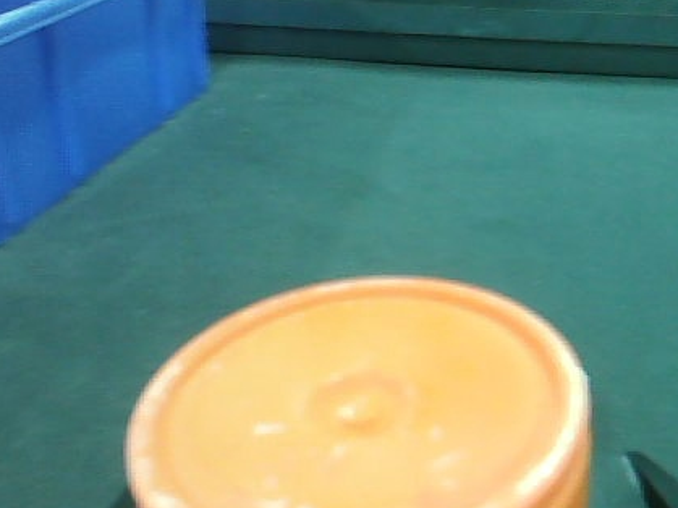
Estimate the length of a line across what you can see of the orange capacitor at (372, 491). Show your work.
Actual span ≈ 4.3 cm
Endpoints: (133, 491), (588, 491)
Span in pixels = 588 − 133 = 455 px
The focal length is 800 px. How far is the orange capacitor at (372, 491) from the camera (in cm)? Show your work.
Distance = focal length × actual span ÷ span in pixels = 800 × 4.3 ÷ 455 = 7.6 cm
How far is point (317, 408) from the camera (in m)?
0.079
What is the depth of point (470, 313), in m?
0.090
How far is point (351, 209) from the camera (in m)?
0.742
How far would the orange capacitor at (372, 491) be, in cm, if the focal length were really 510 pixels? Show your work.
Distance = focal length × actual span ÷ span in pixels = 510 × 4.3 ÷ 455 = 4.8 cm
